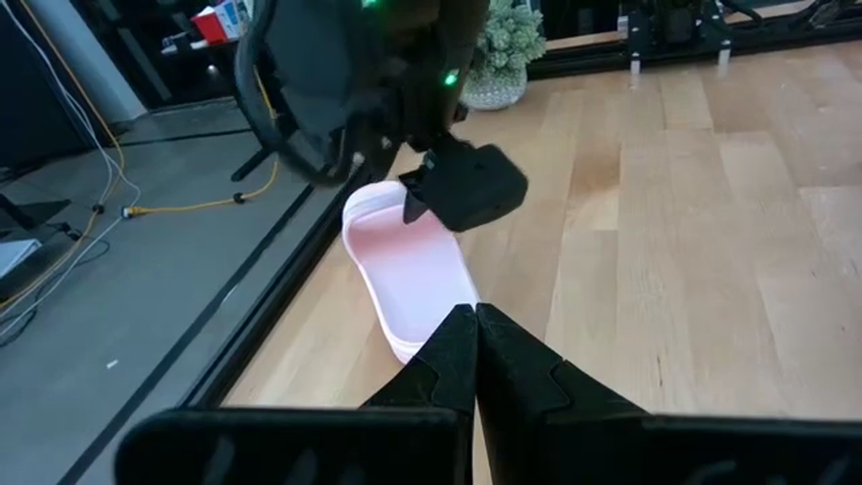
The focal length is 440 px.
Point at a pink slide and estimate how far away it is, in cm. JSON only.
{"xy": [406, 255], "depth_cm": 40.2}
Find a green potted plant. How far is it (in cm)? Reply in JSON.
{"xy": [509, 45], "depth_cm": 53.9}
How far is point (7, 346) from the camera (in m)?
2.092
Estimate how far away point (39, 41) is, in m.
3.363
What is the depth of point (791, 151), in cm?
40.7
